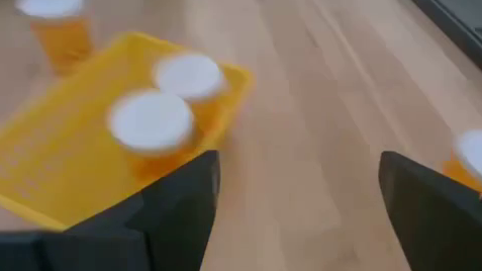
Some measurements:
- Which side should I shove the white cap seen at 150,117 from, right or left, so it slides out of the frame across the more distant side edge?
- Left
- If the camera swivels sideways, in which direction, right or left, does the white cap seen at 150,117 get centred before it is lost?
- Left
